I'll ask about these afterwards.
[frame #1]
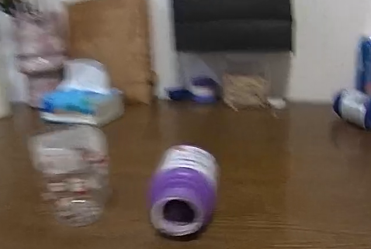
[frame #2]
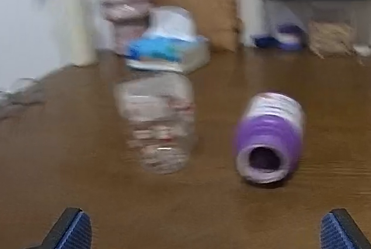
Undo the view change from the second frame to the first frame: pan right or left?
left
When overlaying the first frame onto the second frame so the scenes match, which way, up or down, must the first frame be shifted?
up
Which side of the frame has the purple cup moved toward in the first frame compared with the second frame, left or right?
left
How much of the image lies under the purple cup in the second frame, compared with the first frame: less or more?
more
